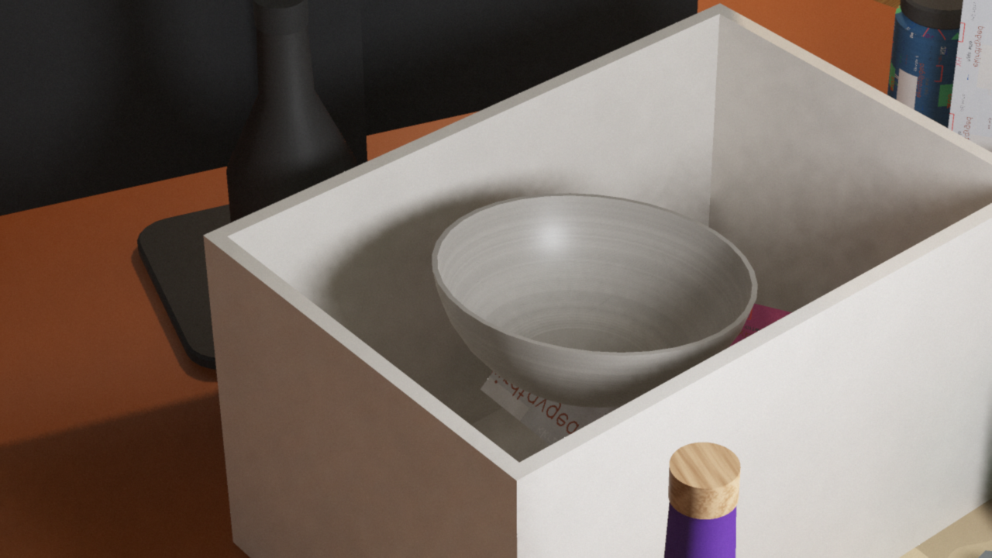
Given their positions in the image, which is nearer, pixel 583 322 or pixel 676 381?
pixel 676 381

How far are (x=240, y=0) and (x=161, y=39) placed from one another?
54mm

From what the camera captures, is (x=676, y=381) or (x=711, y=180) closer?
(x=676, y=381)

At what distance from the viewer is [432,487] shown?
121.5 centimetres

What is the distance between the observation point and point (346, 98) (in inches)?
61.17

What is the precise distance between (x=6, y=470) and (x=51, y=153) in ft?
0.649

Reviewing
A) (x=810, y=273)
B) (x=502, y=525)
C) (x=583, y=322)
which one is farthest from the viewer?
(x=810, y=273)

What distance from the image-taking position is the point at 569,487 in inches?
46.30

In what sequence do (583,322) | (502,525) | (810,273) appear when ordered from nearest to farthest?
(502,525), (583,322), (810,273)

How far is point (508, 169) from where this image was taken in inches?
56.33

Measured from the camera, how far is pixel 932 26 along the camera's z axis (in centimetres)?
163.9

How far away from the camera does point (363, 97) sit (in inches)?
61.34

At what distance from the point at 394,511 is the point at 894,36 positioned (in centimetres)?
59.6

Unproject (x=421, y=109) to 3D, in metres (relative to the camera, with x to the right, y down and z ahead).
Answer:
(-0.049, -0.111, 1.614)

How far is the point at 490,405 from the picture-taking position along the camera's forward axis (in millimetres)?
1523

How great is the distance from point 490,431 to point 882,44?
55.5cm

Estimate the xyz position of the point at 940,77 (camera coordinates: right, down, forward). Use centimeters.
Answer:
(30.0, -13.6, 165.8)

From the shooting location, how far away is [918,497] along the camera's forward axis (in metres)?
1.405

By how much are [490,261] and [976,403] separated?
29.0cm

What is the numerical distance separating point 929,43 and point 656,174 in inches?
9.59

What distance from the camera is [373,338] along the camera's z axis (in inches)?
55.99

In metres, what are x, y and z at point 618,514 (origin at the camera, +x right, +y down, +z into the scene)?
(0.061, 0.116, 1.214)

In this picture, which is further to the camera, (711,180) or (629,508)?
(711,180)
